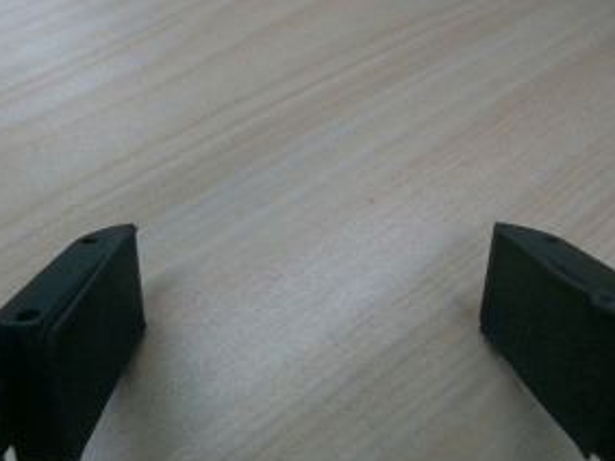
Tell me how much more distant the spot at (516, 11) is than the spot at (66, 433). (Unit: centimetres) A rough figure will do. Just the number.
Answer:
10
Estimate depth: the spot at (405, 351). (Unit: centimetres) A rough figure will do. Just the number.
Answer:
11
Tell me how far into the scene the spot at (287, 153) sits, measured from the camera. (Unit: centimetres) A rough figure will do. Just the number.
Answer:
13
How far do you reckon the spot at (133, 122) is from the spot at (516, 11) (centimetres)? A rough figure will do. Just the number.
Answer:
13
What is the Euclidean distance between the spot at (287, 153) and the spot at (66, 433) (centimetres)? A rough figure will do. Just the number.
Answer:
9
So how far away from us is the spot at (133, 122) in this picture (centimetres)? A rough figure will do. Just the number.
Answer:
13
For this image, determine the depth of the spot at (140, 235). (Unit: centimetres) A rough figure will do. Just the number.
Answer:
11
